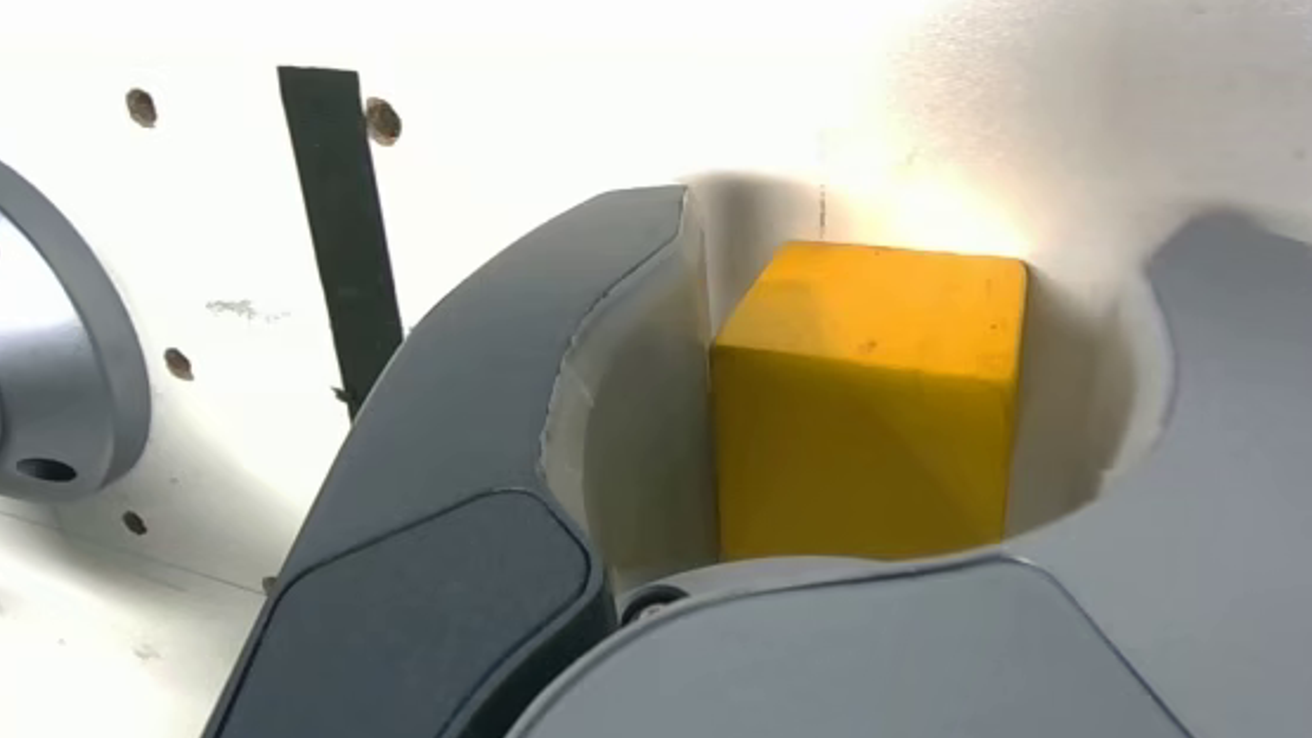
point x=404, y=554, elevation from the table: 10.0 cm.
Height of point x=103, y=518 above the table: 0.0 cm.
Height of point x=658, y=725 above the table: 11.0 cm.
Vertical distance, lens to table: 14.5 cm.
